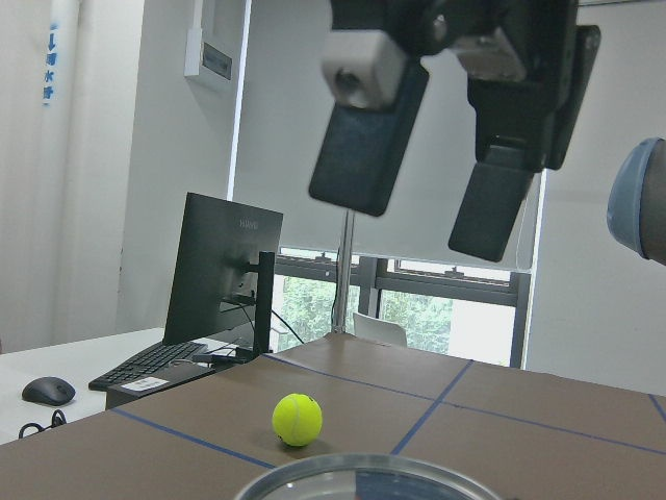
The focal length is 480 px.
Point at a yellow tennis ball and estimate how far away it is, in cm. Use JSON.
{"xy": [297, 414], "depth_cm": 63.8}
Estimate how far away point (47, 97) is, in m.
2.237
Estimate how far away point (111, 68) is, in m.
2.259
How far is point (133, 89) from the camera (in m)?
2.216
